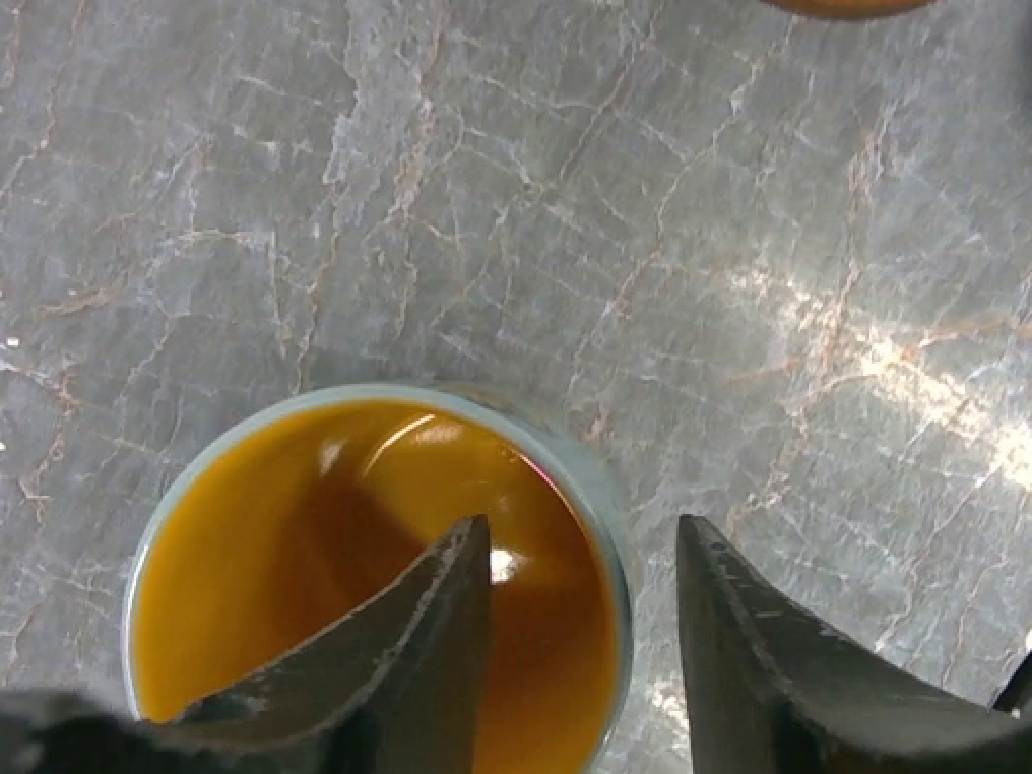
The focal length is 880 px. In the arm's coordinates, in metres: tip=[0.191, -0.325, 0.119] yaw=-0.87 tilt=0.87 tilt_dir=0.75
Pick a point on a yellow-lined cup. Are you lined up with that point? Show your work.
Yellow-lined cup: at (332, 486)
Where the gripper would land if it went straight down: (605, 490)
Offset right in the image: about -0.053 m
Offset up in the image: about 0.007 m
Image right, in the arm's axes = (cos(yaw), sin(yaw)) = (cos(-0.87), sin(-0.87)) = (0.645, -0.764)
Image up, in the arm's axes = (-sin(yaw), cos(yaw)) = (0.764, 0.645)
Move = offset right * image right + offset up * image up = -0.053 * (0.645, -0.764) + 0.007 * (0.764, 0.645) = (-0.029, 0.045) m
Target = tip + move = (0.191, -0.325) + (-0.029, 0.045) = (0.162, -0.280) m
Distance to move = sqrt((-0.029)^2 + 0.045^2) = 0.054 m
Lined up (within 0.02 m)? 0.054 >= 0.02, so no
